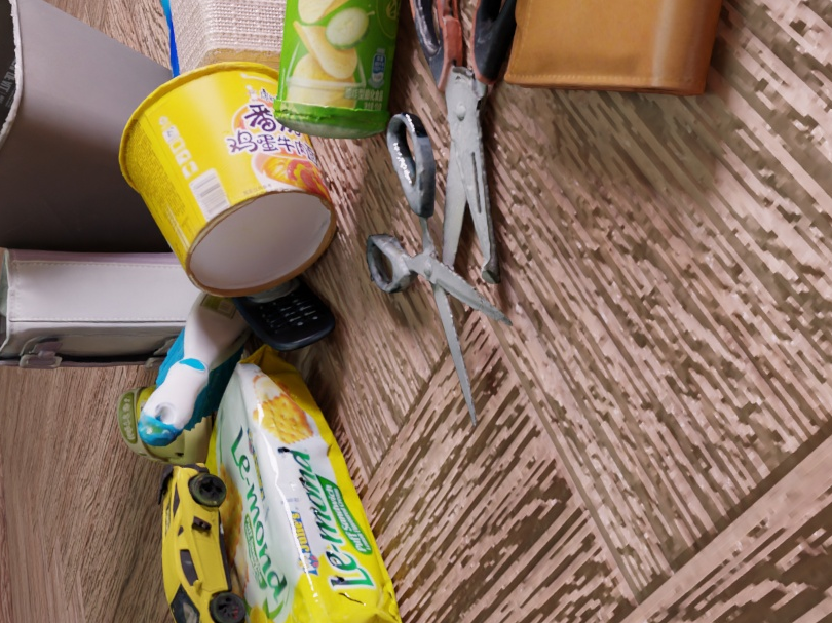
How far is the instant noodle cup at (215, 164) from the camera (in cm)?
65.2
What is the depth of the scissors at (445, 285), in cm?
49.9
